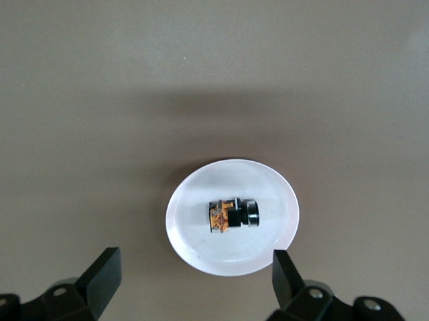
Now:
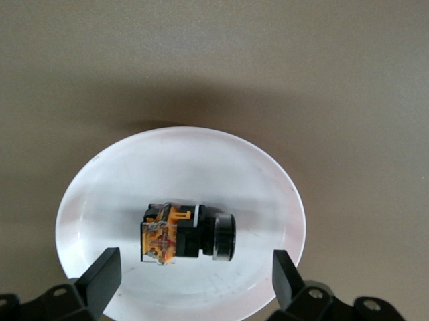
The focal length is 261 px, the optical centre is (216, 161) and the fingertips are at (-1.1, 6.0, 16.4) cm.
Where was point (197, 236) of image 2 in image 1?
[238, 215]
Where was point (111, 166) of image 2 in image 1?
[188, 185]
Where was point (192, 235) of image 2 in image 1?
[235, 214]
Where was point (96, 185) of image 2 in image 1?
[181, 195]
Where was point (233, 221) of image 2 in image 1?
[256, 205]
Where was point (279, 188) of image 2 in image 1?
[280, 184]
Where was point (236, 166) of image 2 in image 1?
[254, 175]
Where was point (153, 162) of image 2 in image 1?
[209, 179]
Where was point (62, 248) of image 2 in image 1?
[169, 231]
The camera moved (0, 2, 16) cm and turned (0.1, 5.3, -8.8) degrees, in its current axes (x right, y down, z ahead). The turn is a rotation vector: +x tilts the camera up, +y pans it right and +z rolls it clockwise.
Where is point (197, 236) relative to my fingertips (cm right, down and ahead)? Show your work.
Same point in image 1: (238, 215)
Lens distortion: small, but the parallax is too slight for a reliable depth
Depth by eye ~ 17.9 cm
Right of the camera = (x - centre x) * depth / focal length = (197 - 216) * 17.9 / 261 = -1.3 cm
Down from the camera = (y - centre y) * depth / focal length = (236 - 161) * 17.9 / 261 = 5.1 cm
Offset = (right, down, depth) - fingertips = (-1.3, 5.1, 17.9) - (-1.1, 6.0, 16.4) = (-0.2, -0.9, 1.5) cm
Between the fingers? no
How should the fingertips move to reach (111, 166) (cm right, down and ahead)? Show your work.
Same point in image 1: (188, 185)
Lens distortion: small
With the camera's turn undone = (188, 185) rotated by (-0.1, -5.3, 8.8) degrees = (160, 179)
Shift in x = 160 - 111 = 49 px
Pixels from centre = 160 - 216 = -56 px
Depth = (focal length * move right - pixels from centre * move ahead) / shift = (261 * 0 - (-56) * 16) / 49 = (0 - (-896)) / 49 = 896 / 49 = 18.3 cm
Right of the camera = (x - centre x) * depth / focal length = (111 - 216) * 18.3 / 261 = -7.4 cm
Down from the camera = (y - centre y) * depth / focal length = (166 - 161) * 18.3 / 261 = 0.4 cm
Offset = (right, down, depth) - fingertips = (-7.4, 0.4, 18.3) - (-1.1, 6.0, 16.4) = (-6.3, -5.6, 1.9) cm
Between the fingers? no
